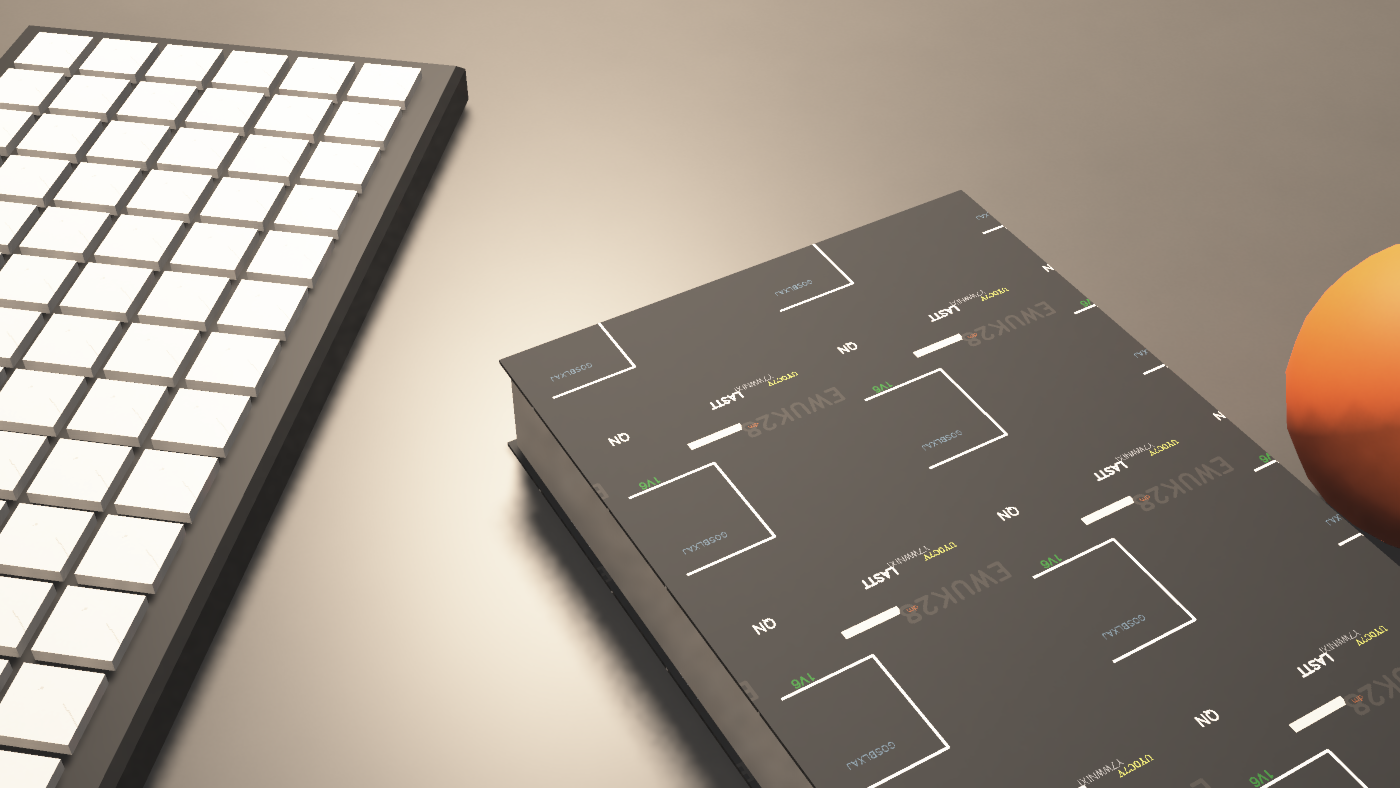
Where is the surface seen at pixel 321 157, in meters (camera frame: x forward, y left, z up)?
(0.434, 0.097, 0.061)

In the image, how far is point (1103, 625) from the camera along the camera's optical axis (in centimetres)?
31.2

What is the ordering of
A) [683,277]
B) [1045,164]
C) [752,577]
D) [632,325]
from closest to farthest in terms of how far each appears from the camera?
[752,577] → [632,325] → [683,277] → [1045,164]

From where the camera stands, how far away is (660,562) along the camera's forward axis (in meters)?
0.32

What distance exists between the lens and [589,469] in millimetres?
341

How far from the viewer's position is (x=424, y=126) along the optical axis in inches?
17.70

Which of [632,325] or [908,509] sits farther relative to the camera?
[632,325]

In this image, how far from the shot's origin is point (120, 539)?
13.32 inches

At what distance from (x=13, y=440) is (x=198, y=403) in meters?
0.04

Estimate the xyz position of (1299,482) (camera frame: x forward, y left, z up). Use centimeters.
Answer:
(33.9, -12.0, -1.8)

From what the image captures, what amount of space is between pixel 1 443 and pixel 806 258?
180mm

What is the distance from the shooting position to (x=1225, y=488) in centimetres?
33.8

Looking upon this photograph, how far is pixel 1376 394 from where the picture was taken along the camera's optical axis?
12.90 inches

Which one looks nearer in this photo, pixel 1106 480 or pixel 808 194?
pixel 1106 480

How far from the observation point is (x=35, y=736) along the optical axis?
0.30m

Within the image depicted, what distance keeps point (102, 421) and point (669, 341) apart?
123 millimetres

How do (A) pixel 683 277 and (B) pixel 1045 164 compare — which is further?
(B) pixel 1045 164

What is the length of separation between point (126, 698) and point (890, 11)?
0.32 m

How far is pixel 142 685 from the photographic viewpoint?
316 millimetres

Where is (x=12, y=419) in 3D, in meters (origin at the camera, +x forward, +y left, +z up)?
(0.363, 0.147, -0.005)

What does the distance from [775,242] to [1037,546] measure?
138mm

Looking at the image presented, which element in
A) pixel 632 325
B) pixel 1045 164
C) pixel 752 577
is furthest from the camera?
pixel 1045 164

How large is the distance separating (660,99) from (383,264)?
0.11 m
